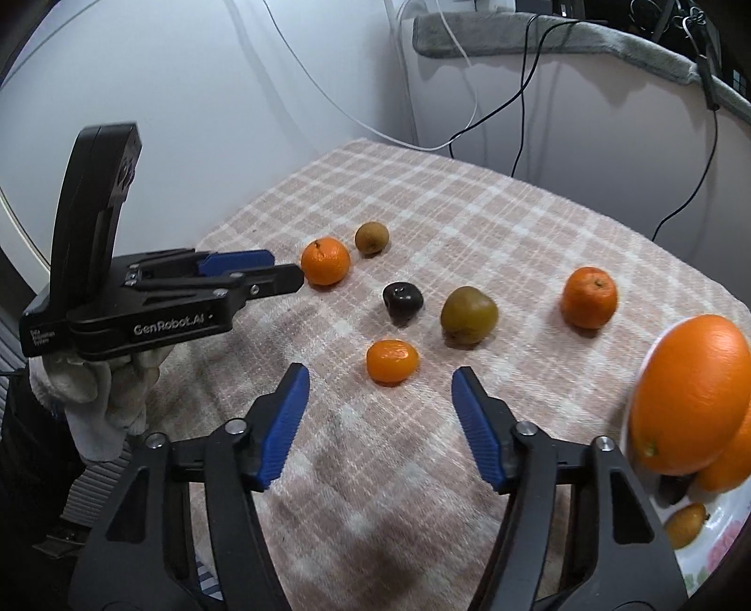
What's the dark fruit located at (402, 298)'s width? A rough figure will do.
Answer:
2 cm
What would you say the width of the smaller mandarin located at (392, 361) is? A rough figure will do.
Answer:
3 cm
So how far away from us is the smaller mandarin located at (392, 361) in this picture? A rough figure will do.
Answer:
15 cm
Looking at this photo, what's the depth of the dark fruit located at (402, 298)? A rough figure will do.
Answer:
17 cm
